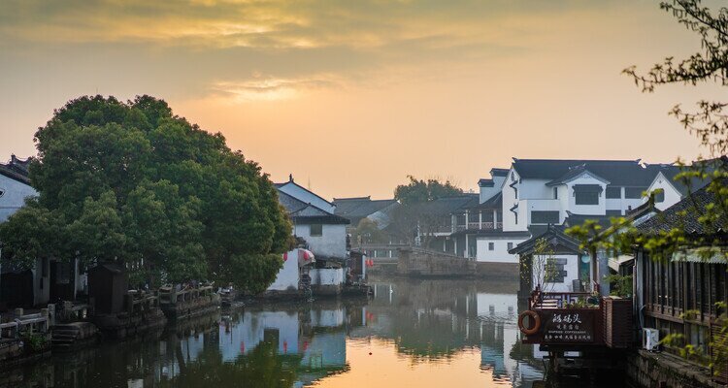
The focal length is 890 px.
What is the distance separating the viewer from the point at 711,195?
2312 cm

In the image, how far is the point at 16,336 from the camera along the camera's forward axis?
2906 centimetres

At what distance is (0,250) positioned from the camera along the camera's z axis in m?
35.6

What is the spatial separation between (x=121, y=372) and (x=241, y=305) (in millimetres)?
24113

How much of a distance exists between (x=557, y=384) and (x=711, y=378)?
26.4ft

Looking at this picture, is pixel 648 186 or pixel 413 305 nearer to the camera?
pixel 413 305

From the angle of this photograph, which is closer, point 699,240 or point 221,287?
point 699,240

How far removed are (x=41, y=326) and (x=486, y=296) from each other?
125ft

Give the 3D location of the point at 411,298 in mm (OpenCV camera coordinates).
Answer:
(3328, 7377, 63062)

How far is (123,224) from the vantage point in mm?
36844

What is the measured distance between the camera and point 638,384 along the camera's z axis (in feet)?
76.3

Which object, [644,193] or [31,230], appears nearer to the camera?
[644,193]

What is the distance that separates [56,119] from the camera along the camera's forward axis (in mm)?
38844

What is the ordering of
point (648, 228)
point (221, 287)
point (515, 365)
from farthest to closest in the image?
point (221, 287) → point (515, 365) → point (648, 228)

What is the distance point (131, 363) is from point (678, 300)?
59.6 feet

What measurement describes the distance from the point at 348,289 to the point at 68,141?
28.6 metres

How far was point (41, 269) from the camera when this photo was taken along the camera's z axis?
40.9 metres

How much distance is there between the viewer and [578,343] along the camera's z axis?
24.7 m

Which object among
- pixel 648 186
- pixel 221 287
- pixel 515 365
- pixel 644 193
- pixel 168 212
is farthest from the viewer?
pixel 648 186

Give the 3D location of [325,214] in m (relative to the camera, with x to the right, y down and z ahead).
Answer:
(-2.87, 1.56, 66.69)

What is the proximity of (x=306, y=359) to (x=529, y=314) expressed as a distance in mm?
10663

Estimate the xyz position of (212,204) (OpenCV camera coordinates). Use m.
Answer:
(-7.34, 0.49, 43.09)

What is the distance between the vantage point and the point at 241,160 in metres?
48.2
